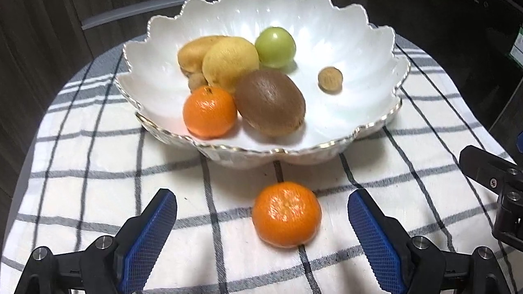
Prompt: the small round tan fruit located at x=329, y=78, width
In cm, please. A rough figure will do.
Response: The small round tan fruit located at x=329, y=78: about 3 cm.

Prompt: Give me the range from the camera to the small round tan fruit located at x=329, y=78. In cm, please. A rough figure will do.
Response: I'd estimate 25 cm.

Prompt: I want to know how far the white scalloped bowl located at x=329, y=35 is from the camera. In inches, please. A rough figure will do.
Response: The white scalloped bowl located at x=329, y=35 sits about 12 in away.

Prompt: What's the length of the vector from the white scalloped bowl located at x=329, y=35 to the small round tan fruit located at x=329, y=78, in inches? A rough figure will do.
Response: ~3 in

